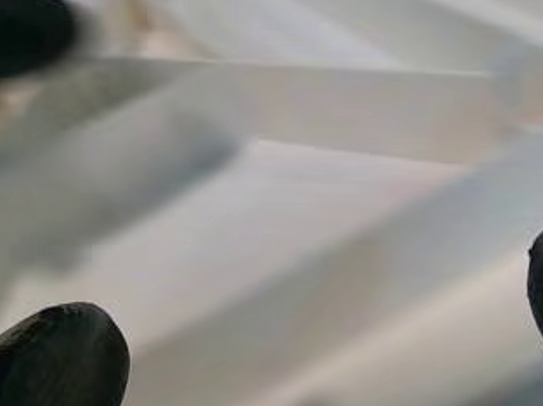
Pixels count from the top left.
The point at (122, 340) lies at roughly 0.106 m from the camera.
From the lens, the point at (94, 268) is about 0.210 m away.
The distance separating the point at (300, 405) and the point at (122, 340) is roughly 0.053 m.
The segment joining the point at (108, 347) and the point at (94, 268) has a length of 0.116 m.
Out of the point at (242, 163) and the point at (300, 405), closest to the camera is the point at (300, 405).
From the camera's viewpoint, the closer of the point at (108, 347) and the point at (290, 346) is the point at (108, 347).
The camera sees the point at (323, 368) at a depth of 0.152 m.
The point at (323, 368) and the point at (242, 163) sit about 0.096 m from each other.
